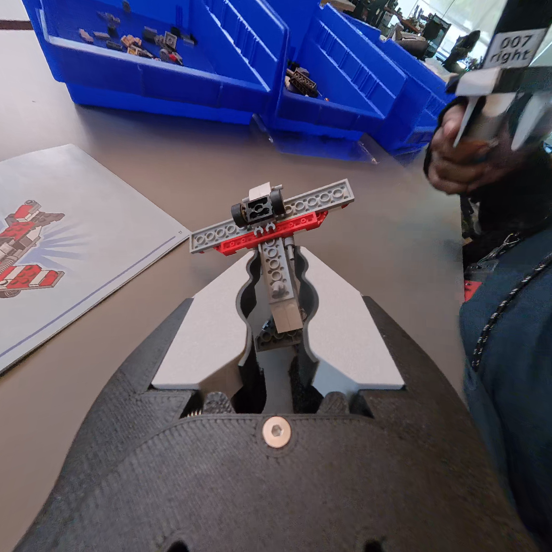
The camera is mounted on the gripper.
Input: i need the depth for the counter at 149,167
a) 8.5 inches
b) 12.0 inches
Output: a
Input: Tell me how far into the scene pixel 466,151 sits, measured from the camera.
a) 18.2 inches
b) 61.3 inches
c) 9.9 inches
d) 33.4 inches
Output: c
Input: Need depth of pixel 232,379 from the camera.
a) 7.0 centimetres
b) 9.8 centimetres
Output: a
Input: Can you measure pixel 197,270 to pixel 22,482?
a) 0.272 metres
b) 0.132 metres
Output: b
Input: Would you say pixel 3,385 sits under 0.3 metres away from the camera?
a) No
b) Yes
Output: b
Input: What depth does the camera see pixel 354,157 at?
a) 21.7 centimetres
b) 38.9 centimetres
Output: b
